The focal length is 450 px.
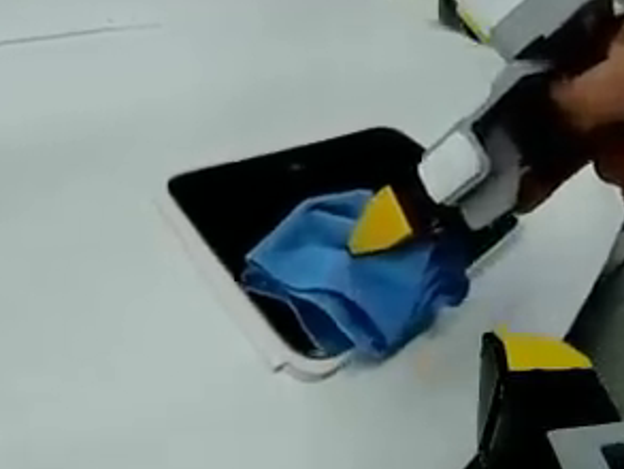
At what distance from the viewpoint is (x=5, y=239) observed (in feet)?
0.739

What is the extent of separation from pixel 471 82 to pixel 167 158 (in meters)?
0.498

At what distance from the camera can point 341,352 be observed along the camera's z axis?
22.6 cm

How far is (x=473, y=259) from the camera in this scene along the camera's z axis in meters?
0.303

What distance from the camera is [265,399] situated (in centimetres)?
20.1

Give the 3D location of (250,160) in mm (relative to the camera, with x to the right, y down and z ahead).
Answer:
(-46, -55, 337)

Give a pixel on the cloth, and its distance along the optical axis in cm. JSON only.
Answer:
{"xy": [341, 269], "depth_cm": 23.7}

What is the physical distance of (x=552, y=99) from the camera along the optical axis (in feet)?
0.537

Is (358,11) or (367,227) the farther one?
(358,11)

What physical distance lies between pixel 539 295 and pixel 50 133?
40.0 cm

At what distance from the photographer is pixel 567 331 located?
274mm

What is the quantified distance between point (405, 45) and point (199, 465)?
710 millimetres

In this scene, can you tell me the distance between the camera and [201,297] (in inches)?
9.29

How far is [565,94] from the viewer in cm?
16.0

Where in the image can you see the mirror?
[265,192]

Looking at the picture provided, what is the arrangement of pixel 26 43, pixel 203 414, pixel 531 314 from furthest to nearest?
pixel 26 43
pixel 531 314
pixel 203 414

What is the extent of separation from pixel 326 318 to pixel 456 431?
9.2 cm

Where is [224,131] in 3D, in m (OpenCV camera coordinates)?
(-0.074, -0.088, 0.372)

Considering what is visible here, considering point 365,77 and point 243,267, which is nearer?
point 243,267
